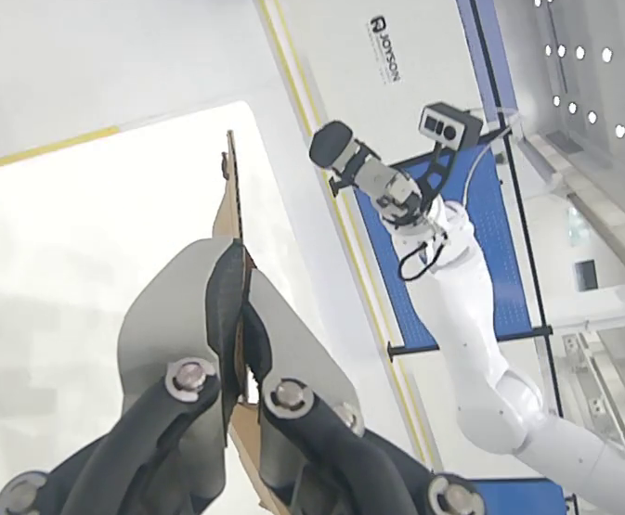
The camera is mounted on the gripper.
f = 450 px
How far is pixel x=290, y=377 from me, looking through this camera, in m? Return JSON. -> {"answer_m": 0.09}
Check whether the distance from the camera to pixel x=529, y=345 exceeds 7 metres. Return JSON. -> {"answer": false}
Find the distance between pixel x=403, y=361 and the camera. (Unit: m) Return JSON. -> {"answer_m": 3.79}
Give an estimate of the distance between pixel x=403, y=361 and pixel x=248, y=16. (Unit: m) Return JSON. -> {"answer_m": 2.79}
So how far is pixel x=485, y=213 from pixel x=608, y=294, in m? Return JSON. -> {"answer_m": 3.55}
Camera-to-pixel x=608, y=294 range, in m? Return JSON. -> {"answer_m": 5.69}
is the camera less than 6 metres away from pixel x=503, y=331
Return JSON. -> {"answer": true}
